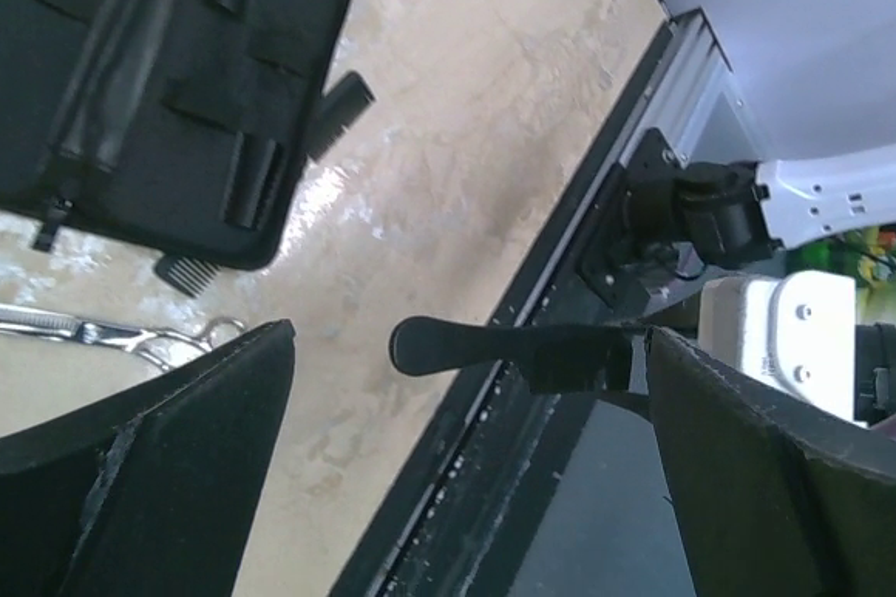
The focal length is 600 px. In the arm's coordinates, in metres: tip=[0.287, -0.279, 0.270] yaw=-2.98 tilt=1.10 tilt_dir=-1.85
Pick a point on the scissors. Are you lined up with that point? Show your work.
Scissors: at (14, 319)
Spot straight below the gripper: (190, 306)
Offset right in the image ≈ -0.080 m
Offset up in the image ≈ -0.004 m
Image right, in the arm's axes = (cos(yaw), sin(yaw)) = (cos(-2.98), sin(-2.98)) = (-0.987, -0.161)
Image up, in the arm's axes = (-sin(yaw), cos(yaw)) = (0.161, -0.987)
Move = offset right × image right + offset up × image up = -0.080 × (-0.987, -0.161) + (-0.004) × (0.161, -0.987) = (0.078, 0.017) m
New position = tip + move = (0.287, -0.279) + (0.078, 0.017) = (0.365, -0.262) m
Length of the move = √(0.078² + 0.017²) = 0.080 m
Lined up (within 0.02 m)? 0.080 ≥ 0.02, so no
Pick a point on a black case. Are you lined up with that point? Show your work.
Black case: at (172, 8)
Spot straight below the gripper: (190, 306)
Offset right in the image ≈ -0.022 m
Offset up in the image ≈ 0.166 m
Image right, in the arm's axes = (cos(yaw), sin(yaw)) = (cos(-2.98), sin(-2.98)) = (-0.987, -0.161)
Image up, in the arm's axes = (-sin(yaw), cos(yaw)) = (0.161, -0.987)
Move = offset right × image right + offset up × image up = -0.022 × (-0.987, -0.161) + 0.166 × (0.161, -0.987) = (0.048, -0.160) m
New position = tip + move = (0.287, -0.279) + (0.048, -0.160) = (0.335, -0.439) m
Length of the move = √(0.048² + (-0.160)²) = 0.167 m
Lined up (within 0.02 m)? 0.167 ≥ 0.02, so no
